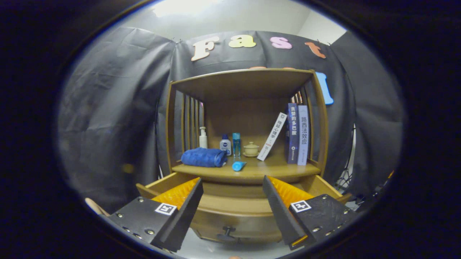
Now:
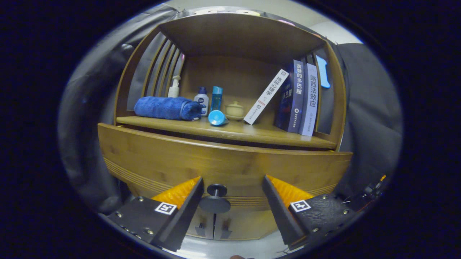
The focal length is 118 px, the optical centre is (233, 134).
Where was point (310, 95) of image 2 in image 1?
[301, 135]
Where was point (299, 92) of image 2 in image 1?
[294, 133]
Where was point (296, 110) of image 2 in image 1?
[293, 147]
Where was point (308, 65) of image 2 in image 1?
[299, 107]
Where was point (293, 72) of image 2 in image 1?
[289, 115]
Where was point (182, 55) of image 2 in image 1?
[201, 103]
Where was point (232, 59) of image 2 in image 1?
[241, 102]
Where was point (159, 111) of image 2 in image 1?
[200, 163]
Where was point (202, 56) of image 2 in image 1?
[216, 102]
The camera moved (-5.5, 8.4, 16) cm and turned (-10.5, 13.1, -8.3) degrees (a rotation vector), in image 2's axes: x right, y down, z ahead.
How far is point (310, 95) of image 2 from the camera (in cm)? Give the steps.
In image 1: (301, 135)
Lens distortion: too large to triangulate
Depth by eye ≈ 25.7 cm
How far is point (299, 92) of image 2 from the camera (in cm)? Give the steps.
In image 1: (294, 133)
Lens distortion: too large to triangulate
Depth by eye ≈ 28.5 cm
